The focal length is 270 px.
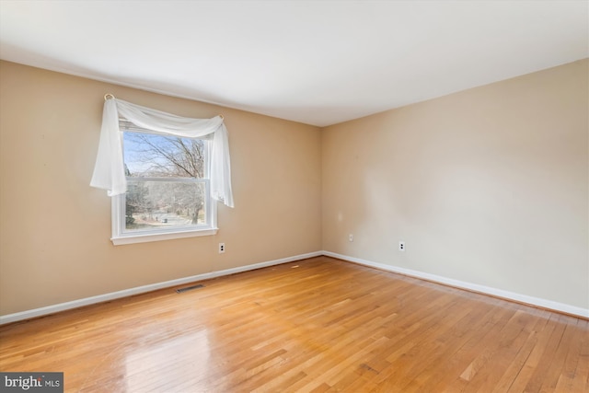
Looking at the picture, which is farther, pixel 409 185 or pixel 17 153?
pixel 409 185

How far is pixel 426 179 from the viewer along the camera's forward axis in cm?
357

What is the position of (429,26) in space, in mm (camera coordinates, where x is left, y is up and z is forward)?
(-968, 1223, 1968)

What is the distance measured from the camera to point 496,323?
2395mm

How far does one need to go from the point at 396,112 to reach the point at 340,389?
136 inches

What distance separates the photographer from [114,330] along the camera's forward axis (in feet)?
7.45

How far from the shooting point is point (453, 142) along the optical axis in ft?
10.9

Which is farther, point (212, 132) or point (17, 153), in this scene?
point (212, 132)

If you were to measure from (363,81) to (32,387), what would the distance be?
355 cm

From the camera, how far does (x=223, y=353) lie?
1.94 metres

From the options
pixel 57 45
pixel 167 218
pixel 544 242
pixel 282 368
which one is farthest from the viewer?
pixel 167 218

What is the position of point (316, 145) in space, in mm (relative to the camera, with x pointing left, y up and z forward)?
(-390, 912, 4938)

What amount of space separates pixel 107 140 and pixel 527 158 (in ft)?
14.1

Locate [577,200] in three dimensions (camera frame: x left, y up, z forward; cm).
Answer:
(-261, -3, 252)

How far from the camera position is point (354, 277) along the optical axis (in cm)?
368

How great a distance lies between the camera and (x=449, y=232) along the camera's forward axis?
3357 mm

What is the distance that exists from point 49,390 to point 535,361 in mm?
3095

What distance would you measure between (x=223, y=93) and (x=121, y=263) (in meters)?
2.24

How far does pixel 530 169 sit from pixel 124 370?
3880 mm

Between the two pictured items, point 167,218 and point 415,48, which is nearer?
point 415,48

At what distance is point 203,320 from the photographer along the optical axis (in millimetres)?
2457

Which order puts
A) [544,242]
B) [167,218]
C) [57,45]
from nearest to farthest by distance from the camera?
[57,45] < [544,242] < [167,218]

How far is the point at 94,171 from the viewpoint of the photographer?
8.95 ft
